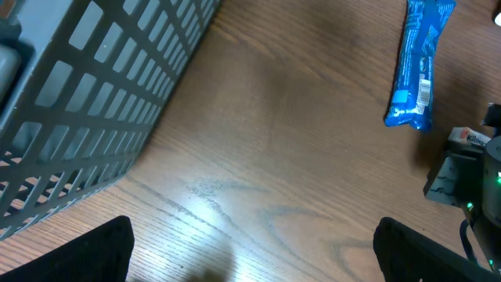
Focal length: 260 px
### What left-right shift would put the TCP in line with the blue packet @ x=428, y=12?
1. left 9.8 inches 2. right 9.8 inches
2. right 9.8 inches

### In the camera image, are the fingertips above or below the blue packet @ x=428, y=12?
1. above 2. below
2. below

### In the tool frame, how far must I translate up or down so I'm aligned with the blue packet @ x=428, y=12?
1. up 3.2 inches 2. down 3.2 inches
1. up 3.2 inches

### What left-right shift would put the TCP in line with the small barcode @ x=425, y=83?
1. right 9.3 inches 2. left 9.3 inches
1. right 9.3 inches

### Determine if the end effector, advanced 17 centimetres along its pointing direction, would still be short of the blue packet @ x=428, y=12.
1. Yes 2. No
1. Yes

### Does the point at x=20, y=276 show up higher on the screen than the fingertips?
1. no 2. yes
1. no

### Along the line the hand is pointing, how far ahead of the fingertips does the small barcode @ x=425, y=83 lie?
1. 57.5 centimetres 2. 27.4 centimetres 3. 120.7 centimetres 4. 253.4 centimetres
2. 27.4 centimetres

